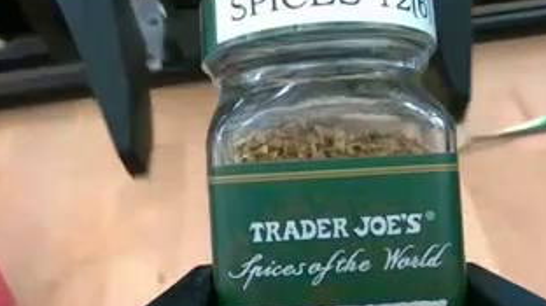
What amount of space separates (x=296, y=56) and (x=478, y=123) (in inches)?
13.79

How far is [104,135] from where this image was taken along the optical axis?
0.446m

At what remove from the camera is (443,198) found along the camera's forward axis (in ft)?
0.284

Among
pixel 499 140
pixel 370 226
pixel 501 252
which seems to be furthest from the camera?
pixel 499 140

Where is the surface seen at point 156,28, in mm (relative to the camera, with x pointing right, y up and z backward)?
(-98, 104, -485)

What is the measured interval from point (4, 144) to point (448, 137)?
17.15 inches

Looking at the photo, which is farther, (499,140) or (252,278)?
(499,140)

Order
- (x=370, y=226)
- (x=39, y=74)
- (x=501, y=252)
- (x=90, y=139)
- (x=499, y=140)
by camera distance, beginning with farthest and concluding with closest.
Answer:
(x=39, y=74)
(x=90, y=139)
(x=499, y=140)
(x=501, y=252)
(x=370, y=226)

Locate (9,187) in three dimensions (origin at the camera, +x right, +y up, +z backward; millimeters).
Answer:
(-195, -26, -419)

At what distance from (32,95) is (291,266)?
448 mm

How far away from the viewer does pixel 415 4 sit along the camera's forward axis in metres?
0.092

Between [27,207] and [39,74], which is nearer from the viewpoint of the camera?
[27,207]

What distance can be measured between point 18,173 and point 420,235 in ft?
1.322

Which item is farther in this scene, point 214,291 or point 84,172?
point 84,172

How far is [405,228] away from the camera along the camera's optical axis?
0.085 m

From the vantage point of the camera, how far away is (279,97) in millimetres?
88

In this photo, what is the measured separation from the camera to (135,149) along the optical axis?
0.391ft

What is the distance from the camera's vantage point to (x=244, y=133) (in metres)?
0.089

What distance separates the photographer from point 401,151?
86mm

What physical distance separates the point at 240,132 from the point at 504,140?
1.137ft

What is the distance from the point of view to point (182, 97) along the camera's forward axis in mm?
468

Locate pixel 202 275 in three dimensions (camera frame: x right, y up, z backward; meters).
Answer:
(-0.012, -0.022, -0.099)
